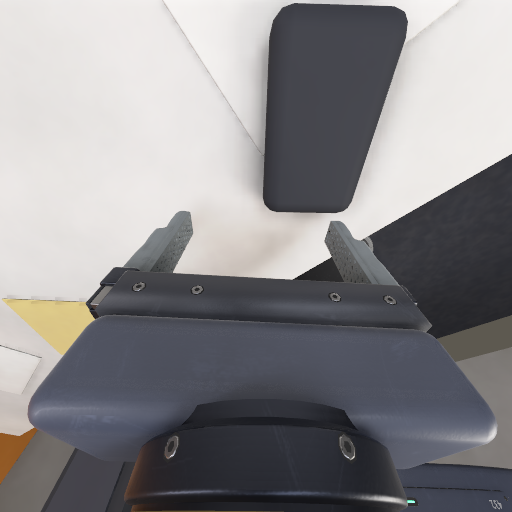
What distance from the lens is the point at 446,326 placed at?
1.58 meters

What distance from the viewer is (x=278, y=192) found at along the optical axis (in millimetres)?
183

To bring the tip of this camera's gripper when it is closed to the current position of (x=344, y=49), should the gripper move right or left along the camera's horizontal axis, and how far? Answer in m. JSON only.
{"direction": "right", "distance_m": 0.053}

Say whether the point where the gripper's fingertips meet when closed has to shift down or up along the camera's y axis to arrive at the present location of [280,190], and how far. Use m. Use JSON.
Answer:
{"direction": "up", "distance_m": 0.036}

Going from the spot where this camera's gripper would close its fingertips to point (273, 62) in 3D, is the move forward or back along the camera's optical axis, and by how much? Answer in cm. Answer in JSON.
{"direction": "back", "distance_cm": 2.8}

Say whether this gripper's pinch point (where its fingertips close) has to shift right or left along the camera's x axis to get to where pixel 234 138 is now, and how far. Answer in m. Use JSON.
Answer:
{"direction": "left", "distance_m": 0.024}

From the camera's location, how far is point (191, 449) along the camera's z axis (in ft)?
0.12

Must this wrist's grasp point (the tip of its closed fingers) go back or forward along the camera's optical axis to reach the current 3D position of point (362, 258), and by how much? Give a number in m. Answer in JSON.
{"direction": "back", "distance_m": 0.046}

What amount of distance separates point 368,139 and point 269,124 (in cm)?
8.0

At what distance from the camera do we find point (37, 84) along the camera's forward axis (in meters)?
0.16

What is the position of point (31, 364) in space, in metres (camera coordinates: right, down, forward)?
(-0.521, 0.252, 0.460)

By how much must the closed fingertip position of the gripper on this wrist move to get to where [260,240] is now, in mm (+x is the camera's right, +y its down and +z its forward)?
(2, 4, 90)

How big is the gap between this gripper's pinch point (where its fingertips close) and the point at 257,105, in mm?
104

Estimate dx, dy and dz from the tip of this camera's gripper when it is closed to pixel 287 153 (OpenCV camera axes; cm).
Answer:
(2.2, -6.0, 0.1)

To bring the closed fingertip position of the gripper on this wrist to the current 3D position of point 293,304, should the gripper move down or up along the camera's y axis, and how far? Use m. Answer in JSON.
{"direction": "down", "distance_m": 0.041}

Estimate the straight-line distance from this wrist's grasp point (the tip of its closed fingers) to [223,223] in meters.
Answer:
0.09

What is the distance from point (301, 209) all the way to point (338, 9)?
12.8cm

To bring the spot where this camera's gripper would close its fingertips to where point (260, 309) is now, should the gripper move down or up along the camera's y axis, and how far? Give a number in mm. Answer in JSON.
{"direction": "down", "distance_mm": 42}

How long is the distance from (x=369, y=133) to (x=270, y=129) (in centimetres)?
7.8

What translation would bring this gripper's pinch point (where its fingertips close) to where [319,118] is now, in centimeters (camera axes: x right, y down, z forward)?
(4.4, -7.9, -1.4)
